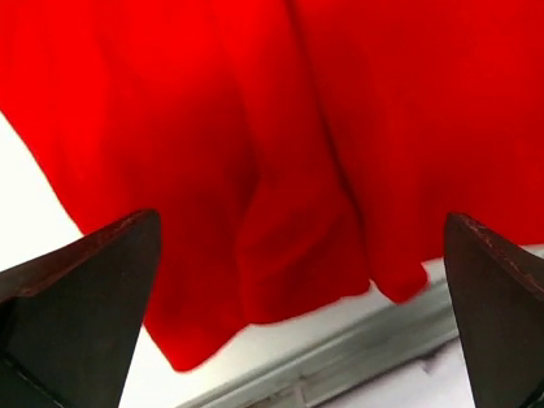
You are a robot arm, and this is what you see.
**Question:** Under 8 centimetres from the camera, the surface at (91, 118)?
**Answer:** No.

**Question:** Is the surface at (460, 9) nearer the camera than the surface at (447, 165) is?
**Answer:** Yes.

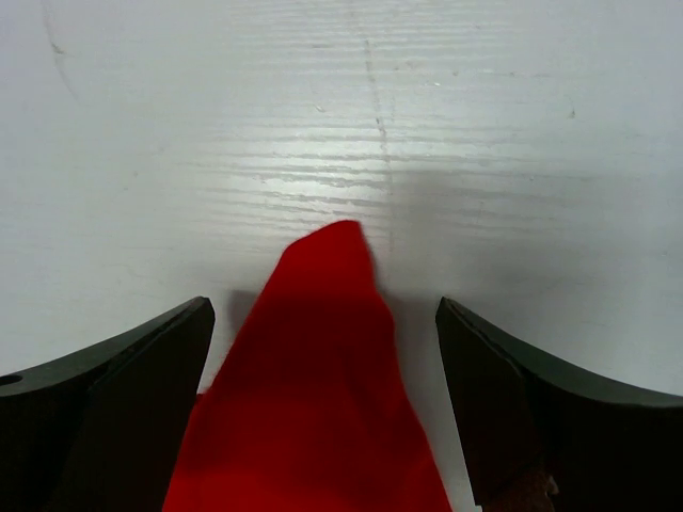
**Question:** Under 30 centimetres from the camera, the surface at (191, 490)?
**Answer:** Yes.

**Question:** Is the surface at (519, 62) nearer the camera than the surface at (81, 154) is?
**Answer:** Yes.

